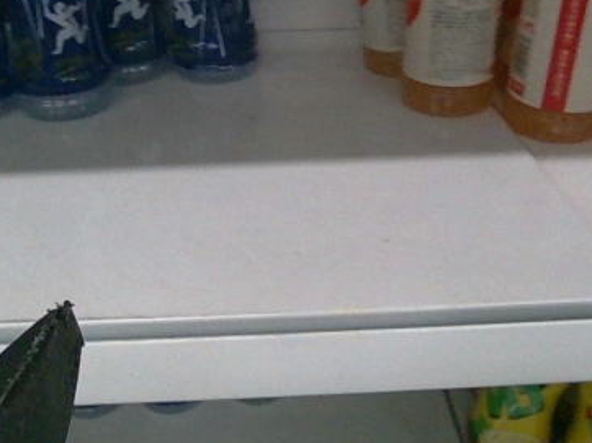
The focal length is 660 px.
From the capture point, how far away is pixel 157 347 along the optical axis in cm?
28.7

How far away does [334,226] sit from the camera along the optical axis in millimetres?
349

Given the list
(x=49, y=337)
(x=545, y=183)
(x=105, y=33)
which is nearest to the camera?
(x=49, y=337)

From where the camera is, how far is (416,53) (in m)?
0.440

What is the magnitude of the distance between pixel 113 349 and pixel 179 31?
0.288 metres

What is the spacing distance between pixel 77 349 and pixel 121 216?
0.264 meters

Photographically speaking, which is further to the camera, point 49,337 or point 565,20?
point 565,20

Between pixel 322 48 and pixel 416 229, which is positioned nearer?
pixel 416 229

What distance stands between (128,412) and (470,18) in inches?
18.40

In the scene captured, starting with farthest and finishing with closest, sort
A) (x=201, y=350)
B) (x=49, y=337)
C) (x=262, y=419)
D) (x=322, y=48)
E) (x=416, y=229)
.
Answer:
1. (x=262, y=419)
2. (x=322, y=48)
3. (x=416, y=229)
4. (x=201, y=350)
5. (x=49, y=337)

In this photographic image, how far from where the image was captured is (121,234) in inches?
13.47

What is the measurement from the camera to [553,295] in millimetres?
299

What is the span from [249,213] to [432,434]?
0.342m

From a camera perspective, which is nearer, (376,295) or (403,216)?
(376,295)

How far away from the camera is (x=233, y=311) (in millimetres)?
291

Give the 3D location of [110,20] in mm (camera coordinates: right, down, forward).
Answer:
(-139, -150, 482)

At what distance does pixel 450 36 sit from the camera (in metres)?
0.419

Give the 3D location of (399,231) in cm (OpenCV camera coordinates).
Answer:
(5.4, 0.5, 34.4)

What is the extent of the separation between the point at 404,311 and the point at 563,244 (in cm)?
9.9

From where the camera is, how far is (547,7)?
385mm

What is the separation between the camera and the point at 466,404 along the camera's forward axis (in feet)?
2.078

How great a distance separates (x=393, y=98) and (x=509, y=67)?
0.273 ft

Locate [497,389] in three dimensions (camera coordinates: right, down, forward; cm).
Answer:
(15.5, 13.0, 51.4)
